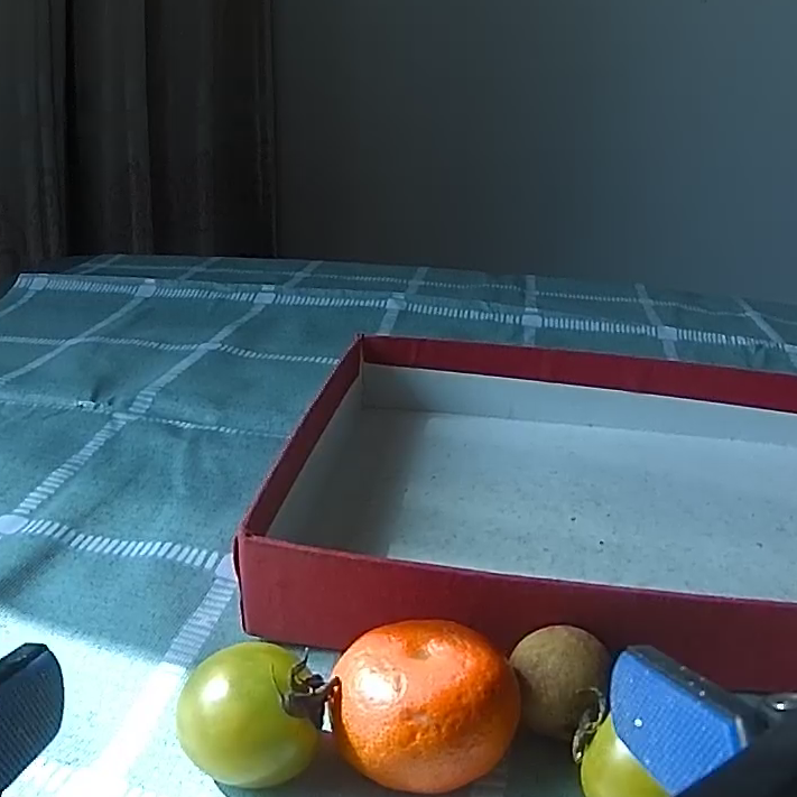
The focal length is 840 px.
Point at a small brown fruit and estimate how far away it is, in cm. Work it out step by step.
Position in the image: (562, 665)
Endpoints: (523, 720), (588, 632)
Size in the image = sqrt((588 - 523)^2 + (720 - 632)^2) = 109 px
Physical size ≈ 2.6 cm
Depth = focal length * physical size / size in the image = 840 * 2.6 / 109 = 20.0 cm
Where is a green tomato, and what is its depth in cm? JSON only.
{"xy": [238, 730], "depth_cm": 17.2}
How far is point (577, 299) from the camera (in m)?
0.596
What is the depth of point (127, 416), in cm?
37.5
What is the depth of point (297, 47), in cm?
125.5
